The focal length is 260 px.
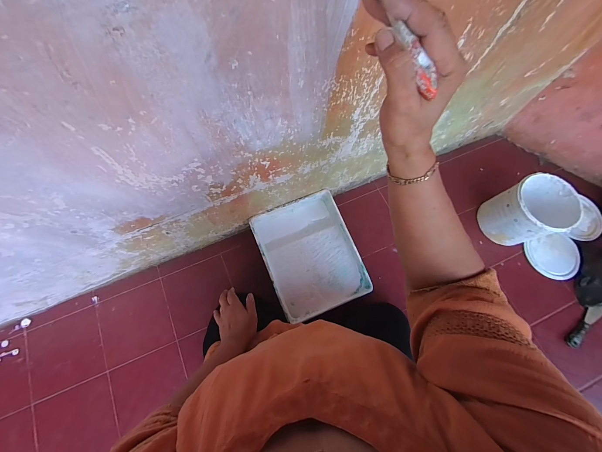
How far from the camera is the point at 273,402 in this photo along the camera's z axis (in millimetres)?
274

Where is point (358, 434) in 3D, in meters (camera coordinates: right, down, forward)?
(0.052, 0.188, 0.231)

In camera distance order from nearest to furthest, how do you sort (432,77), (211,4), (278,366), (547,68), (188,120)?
(432,77), (211,4), (278,366), (188,120), (547,68)

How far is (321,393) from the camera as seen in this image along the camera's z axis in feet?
0.926

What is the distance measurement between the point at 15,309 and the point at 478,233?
1392mm

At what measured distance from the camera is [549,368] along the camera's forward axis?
0.223 m

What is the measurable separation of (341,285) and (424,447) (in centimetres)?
59.8

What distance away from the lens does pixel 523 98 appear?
82.5 cm

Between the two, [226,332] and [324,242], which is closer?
[226,332]

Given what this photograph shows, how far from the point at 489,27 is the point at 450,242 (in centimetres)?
44.4

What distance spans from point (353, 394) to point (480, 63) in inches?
27.06

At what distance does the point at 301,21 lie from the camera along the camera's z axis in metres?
0.323

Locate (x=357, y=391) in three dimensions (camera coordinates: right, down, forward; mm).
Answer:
(60, 176, 272)

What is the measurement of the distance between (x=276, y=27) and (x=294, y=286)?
0.643 meters

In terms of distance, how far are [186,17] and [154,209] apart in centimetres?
39.2

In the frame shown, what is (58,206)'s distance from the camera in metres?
0.433

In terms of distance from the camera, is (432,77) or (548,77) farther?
(548,77)

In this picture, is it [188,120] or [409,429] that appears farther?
[188,120]

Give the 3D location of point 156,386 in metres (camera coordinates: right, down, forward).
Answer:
(-0.409, 0.452, 0.722)

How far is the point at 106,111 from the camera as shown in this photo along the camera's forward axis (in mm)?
326

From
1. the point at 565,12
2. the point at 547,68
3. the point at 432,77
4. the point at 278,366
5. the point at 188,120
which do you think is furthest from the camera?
the point at 547,68

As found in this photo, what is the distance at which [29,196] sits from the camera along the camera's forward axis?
0.393 m

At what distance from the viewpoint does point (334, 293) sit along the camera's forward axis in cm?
79.0
